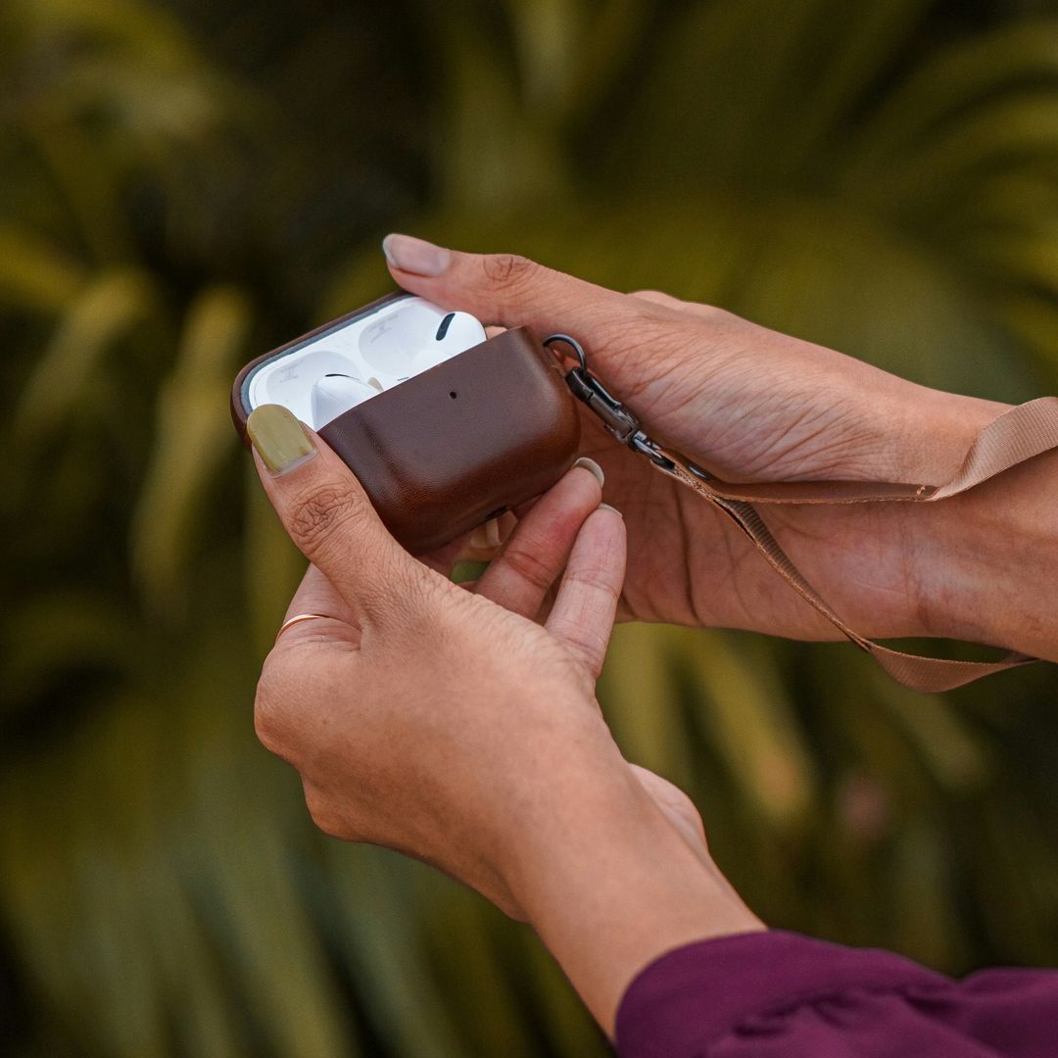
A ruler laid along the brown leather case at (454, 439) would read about 6.0 centimetres.
